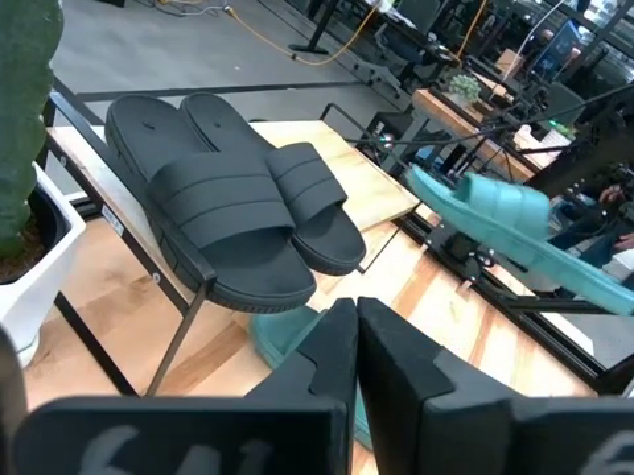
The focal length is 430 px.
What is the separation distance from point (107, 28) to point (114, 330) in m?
2.981

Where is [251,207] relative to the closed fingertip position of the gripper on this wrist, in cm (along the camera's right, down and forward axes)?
(-5.7, -4.1, 19.3)

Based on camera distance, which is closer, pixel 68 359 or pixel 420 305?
pixel 68 359

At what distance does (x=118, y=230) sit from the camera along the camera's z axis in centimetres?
32.3

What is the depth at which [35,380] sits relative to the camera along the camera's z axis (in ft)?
1.123

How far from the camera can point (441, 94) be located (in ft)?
7.087

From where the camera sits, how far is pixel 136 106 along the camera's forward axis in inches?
14.90

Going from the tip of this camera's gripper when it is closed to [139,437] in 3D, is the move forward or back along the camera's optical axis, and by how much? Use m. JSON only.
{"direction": "back", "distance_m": 0.075}

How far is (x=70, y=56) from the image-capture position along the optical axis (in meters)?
2.304

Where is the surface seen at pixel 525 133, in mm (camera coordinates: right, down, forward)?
(1074, -535, 2194)

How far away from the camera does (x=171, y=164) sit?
0.302 m

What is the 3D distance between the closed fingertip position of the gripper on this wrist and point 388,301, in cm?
57.3

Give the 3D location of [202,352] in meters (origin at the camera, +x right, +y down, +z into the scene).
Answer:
(-0.117, 0.119, 0.439)

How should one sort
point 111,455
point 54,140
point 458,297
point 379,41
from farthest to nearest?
point 379,41
point 458,297
point 54,140
point 111,455

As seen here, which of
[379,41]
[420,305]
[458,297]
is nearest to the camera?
[420,305]

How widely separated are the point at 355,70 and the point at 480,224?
15.465 feet

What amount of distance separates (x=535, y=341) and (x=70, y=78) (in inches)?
93.22

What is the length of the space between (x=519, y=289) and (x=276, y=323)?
619 mm

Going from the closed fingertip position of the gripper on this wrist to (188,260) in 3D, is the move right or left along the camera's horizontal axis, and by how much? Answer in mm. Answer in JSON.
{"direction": "left", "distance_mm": 95}

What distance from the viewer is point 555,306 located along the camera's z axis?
0.773 m

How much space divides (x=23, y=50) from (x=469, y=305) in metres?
0.743

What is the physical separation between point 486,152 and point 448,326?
1459 mm

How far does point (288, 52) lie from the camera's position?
167.65 inches

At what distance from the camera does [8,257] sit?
0.919 ft

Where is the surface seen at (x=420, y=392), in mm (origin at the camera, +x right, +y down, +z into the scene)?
(15, 22, 60)

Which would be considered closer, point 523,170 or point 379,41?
point 523,170

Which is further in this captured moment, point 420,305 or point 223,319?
point 420,305
